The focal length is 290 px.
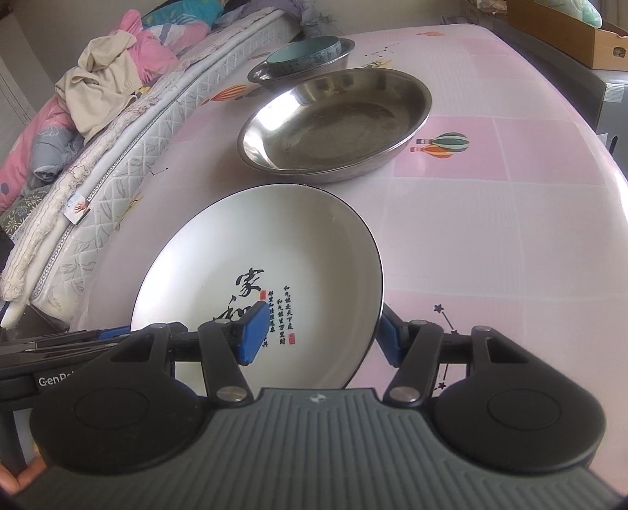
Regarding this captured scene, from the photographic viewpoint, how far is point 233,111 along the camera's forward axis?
1.436 feet

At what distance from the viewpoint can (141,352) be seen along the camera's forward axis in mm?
71

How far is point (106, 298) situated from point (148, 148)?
1.865 feet

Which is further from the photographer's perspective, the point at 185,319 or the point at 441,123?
the point at 441,123

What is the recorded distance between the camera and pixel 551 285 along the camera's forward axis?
0.14m

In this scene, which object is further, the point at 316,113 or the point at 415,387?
the point at 316,113

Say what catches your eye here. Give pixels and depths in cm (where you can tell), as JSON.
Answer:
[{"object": "cardboard box", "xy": [565, 35]}, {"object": "teal ceramic bowl", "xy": [303, 52]}, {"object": "empty steel dish", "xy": [333, 121], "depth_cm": 31.7}, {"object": "quilted mattress", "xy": [152, 142], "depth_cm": 68.8}]

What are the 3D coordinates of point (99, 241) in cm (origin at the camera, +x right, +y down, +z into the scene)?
(-51.5, 0.4, 55.5)

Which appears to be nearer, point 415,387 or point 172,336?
point 415,387

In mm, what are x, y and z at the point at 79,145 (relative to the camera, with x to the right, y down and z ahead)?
(-887, -350, 781)

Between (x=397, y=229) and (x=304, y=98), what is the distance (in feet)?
0.72

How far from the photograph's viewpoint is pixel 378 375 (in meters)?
0.15

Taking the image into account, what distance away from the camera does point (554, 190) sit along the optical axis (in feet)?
0.59

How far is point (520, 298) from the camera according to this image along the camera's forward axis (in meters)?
0.15

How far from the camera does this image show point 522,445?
0.110ft

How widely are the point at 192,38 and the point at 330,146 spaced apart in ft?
4.33

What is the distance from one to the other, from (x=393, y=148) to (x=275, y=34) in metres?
1.47

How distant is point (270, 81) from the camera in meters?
0.36
